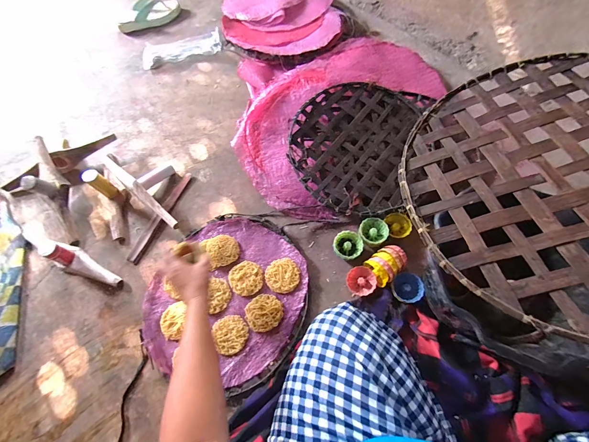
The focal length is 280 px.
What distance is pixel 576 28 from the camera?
66.0 cm

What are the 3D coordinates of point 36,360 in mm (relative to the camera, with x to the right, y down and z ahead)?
(-545, 294, 597)

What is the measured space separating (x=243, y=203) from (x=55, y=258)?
0.435 metres

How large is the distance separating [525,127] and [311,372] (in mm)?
457

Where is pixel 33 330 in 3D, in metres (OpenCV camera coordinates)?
(-0.570, 0.240, 0.618)

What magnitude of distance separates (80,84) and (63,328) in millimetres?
802

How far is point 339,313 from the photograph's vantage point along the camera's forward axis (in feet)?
1.630

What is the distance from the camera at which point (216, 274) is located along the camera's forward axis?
0.649 m

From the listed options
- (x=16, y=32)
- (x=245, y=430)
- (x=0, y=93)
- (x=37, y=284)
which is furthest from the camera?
(x=16, y=32)

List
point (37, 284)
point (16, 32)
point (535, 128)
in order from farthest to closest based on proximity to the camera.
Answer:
point (16, 32) → point (37, 284) → point (535, 128)

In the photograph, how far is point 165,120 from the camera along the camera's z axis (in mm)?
852

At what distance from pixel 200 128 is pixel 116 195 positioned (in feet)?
0.966

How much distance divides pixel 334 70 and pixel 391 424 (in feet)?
2.716

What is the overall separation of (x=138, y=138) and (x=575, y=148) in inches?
37.36

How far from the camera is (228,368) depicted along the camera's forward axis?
56.8cm

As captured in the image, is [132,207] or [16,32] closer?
[132,207]

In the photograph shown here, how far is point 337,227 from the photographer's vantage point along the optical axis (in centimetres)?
68.6

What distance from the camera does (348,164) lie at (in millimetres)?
699

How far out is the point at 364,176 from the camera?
2.265 ft

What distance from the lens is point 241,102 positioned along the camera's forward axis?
2.834ft

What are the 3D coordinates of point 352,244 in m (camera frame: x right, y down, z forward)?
(0.132, 0.054, 0.641)

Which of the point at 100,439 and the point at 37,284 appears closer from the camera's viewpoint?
the point at 100,439
